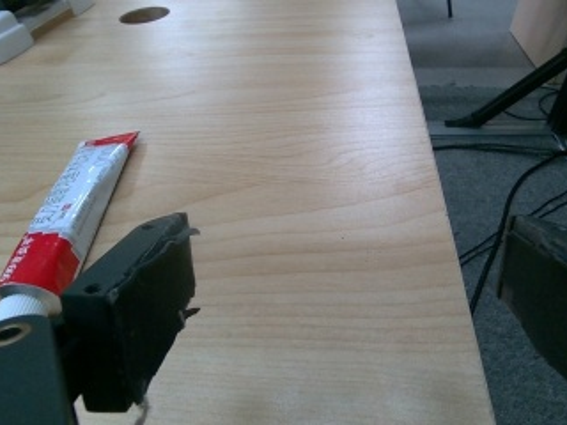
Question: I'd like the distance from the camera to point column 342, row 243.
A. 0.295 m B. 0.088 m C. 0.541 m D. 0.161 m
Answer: D. 0.161 m

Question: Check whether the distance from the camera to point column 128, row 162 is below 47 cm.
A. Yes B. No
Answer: A. Yes

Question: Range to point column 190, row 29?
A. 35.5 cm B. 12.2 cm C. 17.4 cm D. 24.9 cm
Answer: A. 35.5 cm

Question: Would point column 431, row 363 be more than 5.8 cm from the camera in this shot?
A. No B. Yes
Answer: B. Yes

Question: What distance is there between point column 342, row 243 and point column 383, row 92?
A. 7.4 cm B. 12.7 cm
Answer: B. 12.7 cm

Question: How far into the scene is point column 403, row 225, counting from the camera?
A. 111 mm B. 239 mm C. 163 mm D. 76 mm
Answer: C. 163 mm

